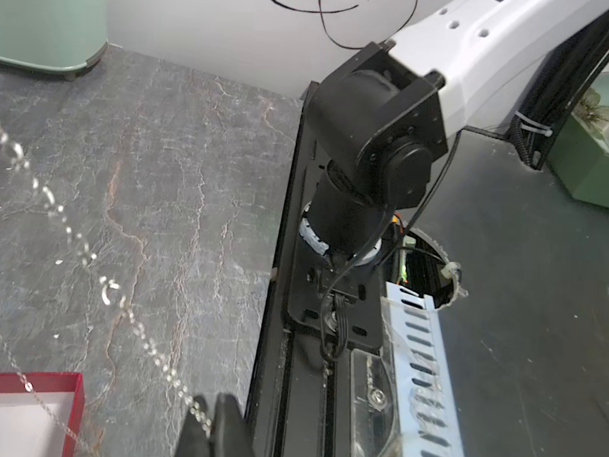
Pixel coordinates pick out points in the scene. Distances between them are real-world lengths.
Q: So how far is the spot at pixel (x=458, y=334) from the spot at pixel (x=387, y=179)?
A: About 14.7 centimetres
Q: what depth is the spot at pixel (x=220, y=182) at
A: About 38.9 centimetres
Q: Is the spot at pixel (x=390, y=387) more in the foreground than the spot at pixel (x=28, y=345)? Reply YES or NO.
A: NO
